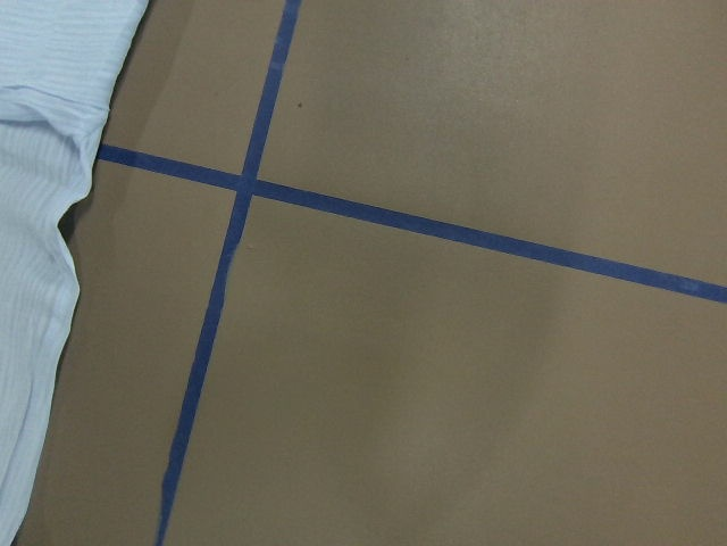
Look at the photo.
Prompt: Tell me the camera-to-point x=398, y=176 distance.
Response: 12.9 inches

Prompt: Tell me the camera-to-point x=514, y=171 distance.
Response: 12.8 inches

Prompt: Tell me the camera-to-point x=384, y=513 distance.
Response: 12.5 inches

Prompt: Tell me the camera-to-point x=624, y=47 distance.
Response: 12.9 inches

